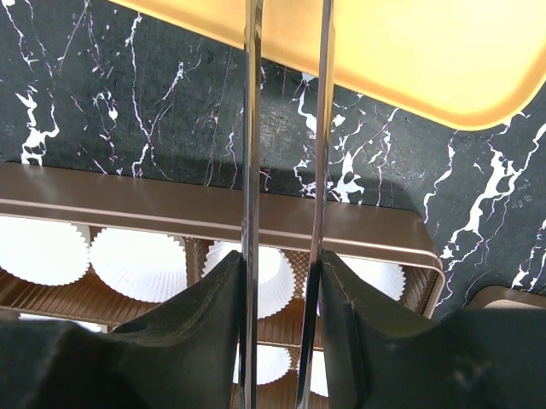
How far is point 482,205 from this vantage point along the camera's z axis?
10.13 inches

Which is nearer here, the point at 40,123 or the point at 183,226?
the point at 183,226

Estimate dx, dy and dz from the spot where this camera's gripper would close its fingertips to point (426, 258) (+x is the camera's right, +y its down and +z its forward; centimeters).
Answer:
(8.9, 1.2, 7.0)

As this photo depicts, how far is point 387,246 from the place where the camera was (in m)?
0.225

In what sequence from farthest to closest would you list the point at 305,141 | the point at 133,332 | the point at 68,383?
1. the point at 305,141
2. the point at 133,332
3. the point at 68,383

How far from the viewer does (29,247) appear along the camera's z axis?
0.269 meters

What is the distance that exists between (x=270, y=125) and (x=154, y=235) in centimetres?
10.8

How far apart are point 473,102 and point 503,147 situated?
42 millimetres

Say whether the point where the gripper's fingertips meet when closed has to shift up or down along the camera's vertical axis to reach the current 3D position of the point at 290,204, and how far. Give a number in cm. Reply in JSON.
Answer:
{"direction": "up", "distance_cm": 2.0}

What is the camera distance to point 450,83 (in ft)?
0.707

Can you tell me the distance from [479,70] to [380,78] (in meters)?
0.057

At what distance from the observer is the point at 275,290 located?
0.274 metres

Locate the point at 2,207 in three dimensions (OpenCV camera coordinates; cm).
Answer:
(-16.3, 0.2, 22.7)

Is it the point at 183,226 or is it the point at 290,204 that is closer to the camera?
the point at 183,226

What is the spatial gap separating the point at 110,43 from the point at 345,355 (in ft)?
0.739

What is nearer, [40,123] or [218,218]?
[218,218]

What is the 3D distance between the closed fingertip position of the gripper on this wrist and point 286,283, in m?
0.126

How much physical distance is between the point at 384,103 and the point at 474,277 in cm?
16.4

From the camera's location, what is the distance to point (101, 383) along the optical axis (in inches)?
1.67

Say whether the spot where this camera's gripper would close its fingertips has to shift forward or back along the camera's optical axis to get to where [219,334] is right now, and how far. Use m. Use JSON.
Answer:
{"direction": "back", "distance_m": 0.053}

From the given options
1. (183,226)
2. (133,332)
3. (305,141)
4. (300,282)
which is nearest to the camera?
(133,332)

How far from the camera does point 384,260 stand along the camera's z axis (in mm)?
216

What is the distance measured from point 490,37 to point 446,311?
0.216 meters

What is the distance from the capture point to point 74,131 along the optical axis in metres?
0.257

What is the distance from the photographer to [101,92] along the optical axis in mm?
242

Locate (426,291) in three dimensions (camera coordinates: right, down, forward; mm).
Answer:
(101, 57, 237)

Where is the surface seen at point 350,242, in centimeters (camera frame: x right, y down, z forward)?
(4.8, 2.3, 22.5)
